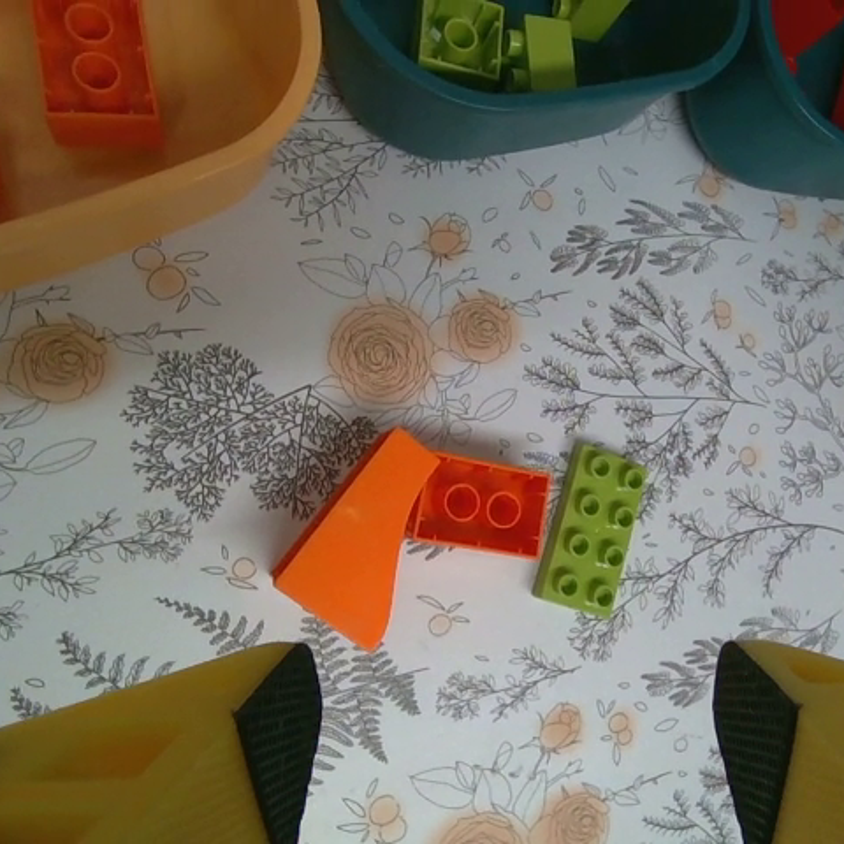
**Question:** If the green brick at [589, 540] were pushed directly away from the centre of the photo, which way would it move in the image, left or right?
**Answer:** right

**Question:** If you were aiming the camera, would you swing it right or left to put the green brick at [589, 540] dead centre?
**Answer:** right

